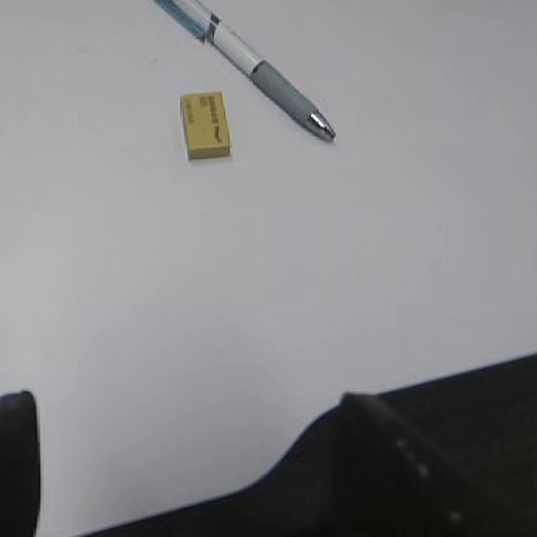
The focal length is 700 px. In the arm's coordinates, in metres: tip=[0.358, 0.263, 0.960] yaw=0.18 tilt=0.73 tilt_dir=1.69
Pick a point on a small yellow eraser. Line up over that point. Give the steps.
Small yellow eraser: at (204, 123)
Going straight down, the gripper lands at: (151, 489)
Offset right in the picture ≈ 0.024 m
Offset up in the picture ≈ 0.175 m
Picture right, in the arm's axes = (cos(yaw), sin(yaw)) = (cos(0.18), sin(0.18)) = (0.984, 0.179)
Picture up, in the arm's axes = (-sin(yaw), cos(yaw)) = (-0.179, 0.984)
Move = offset right × picture right + offset up × picture up = 0.024 × (0.984, 0.179) + 0.175 × (-0.179, 0.984) = (-0.008, 0.176) m
Target = tip + move = (0.358, 0.263) + (-0.008, 0.176) = (0.350, 0.439) m
Length of the move = √((-0.008)² + 0.176²) = 0.176 m
Lined up to begin with (within 0.02 m)? 0.176 ≥ 0.02, so no
